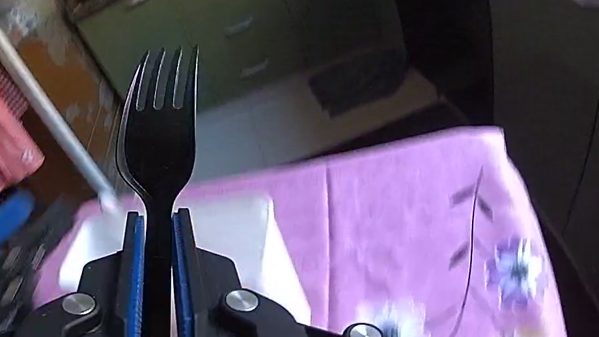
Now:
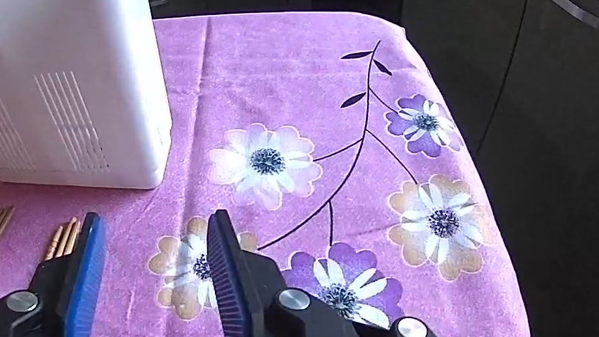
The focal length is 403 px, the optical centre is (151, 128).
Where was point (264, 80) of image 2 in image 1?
[384, 243]
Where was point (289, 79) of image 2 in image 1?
[405, 238]
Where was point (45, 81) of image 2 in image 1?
hidden
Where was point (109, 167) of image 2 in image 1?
out of view
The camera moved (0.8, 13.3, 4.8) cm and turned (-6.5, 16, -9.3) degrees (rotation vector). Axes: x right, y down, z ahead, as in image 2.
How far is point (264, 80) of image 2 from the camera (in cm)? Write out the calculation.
Same point in image 1: (384, 243)
Lens distortion: too large to triangulate
Estimated depth ~ 32.4 cm
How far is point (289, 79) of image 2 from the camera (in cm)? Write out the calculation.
Same point in image 1: (405, 238)
Lens distortion: too large to triangulate
Estimated depth ~ 31.9 cm
